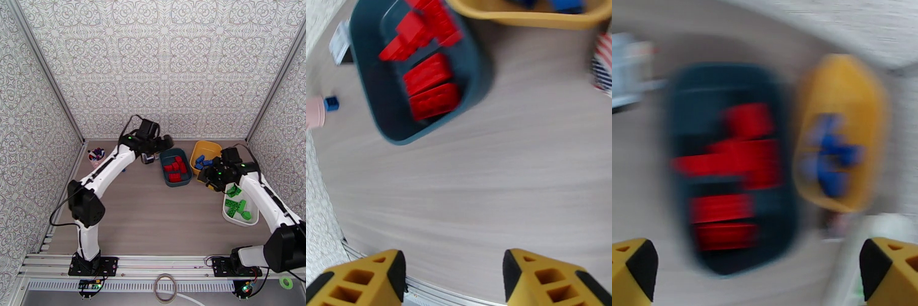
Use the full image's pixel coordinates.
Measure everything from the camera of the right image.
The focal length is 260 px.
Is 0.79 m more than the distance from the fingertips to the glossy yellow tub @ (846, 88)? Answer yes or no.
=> yes
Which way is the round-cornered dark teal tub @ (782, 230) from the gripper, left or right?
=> Looks like right.
